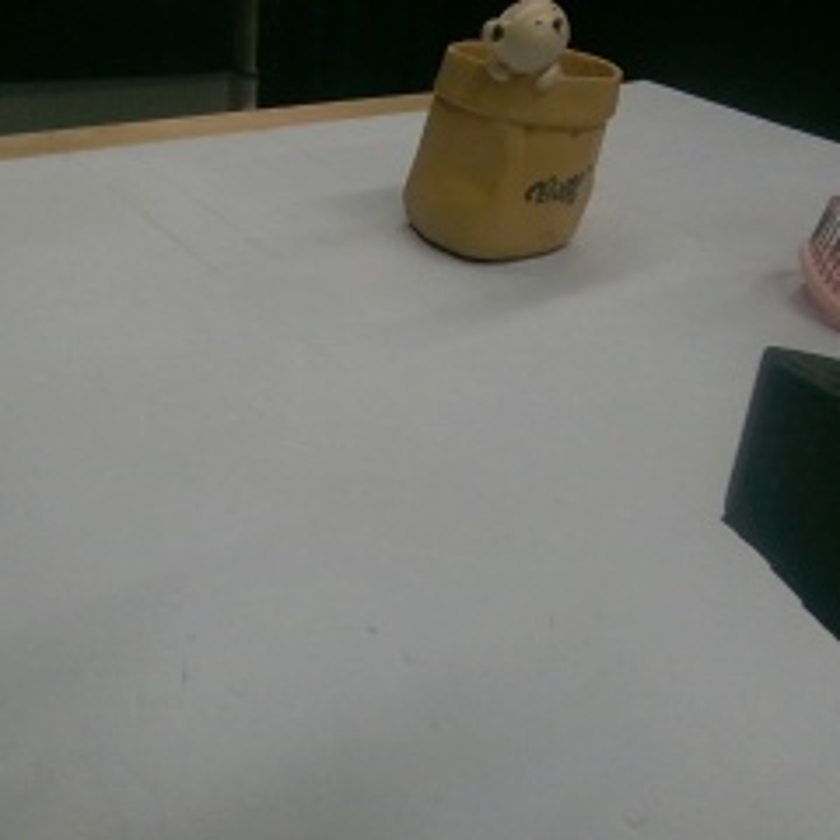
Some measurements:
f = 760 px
**Determine the physical width of the tan holder near <498, 183>. I need it in cm. Number only.**
8

